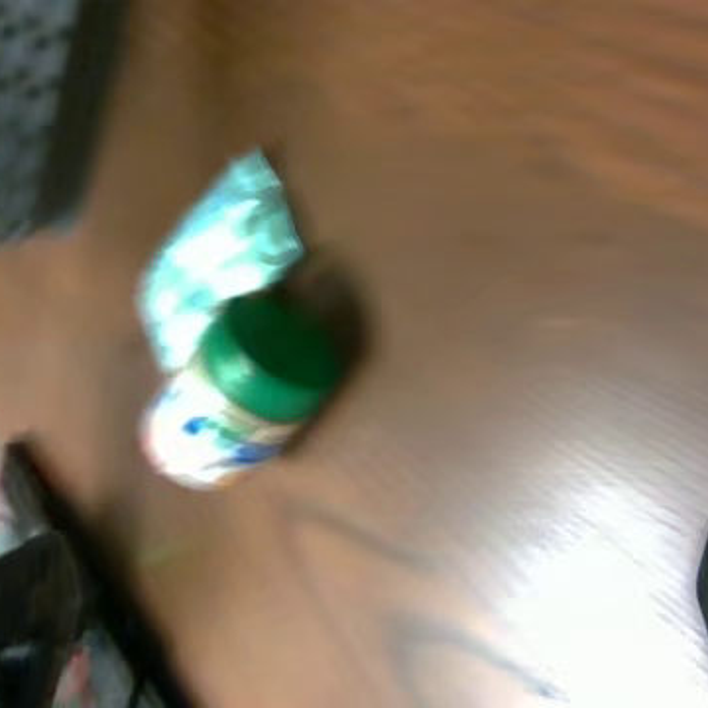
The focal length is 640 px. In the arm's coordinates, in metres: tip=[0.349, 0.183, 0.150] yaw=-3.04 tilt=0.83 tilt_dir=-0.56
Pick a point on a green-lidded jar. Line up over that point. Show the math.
Green-lidded jar: at (260, 374)
Spot straight below the gripper: (689, 470)
Offset right in the image ≈ -0.170 m
Offset up in the image ≈ 0.032 m
Image right, in the arm's axes = (cos(yaw), sin(yaw)) = (cos(-3.04), sin(-3.04)) = (-0.995, -0.101)
Image up, in the arm's axes = (-sin(yaw), cos(yaw)) = (0.101, -0.995)
Move = offset right · image right + offset up · image up = -0.170 · (-0.995, -0.101) + 0.032 · (0.101, -0.995) = (0.172, -0.015) m
New position = tip + move = (0.349, 0.183) + (0.172, -0.015) = (0.521, 0.168) m
Distance to move = √(0.172² + (-0.015)²) = 0.173 m
Already lined up (within 0.02 m)? 0.173 ≥ 0.02, so no
